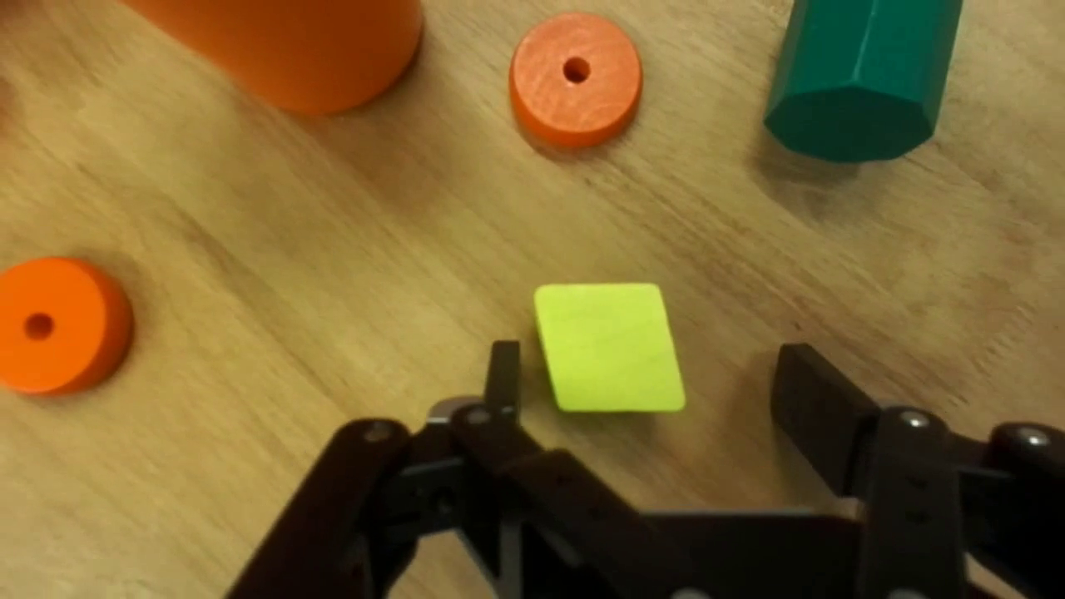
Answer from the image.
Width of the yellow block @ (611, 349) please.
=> 2.9 cm
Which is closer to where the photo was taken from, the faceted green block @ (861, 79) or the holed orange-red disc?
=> The faceted green block
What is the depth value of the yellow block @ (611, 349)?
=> 13.3 cm
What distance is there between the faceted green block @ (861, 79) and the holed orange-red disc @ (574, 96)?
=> 6.9 cm
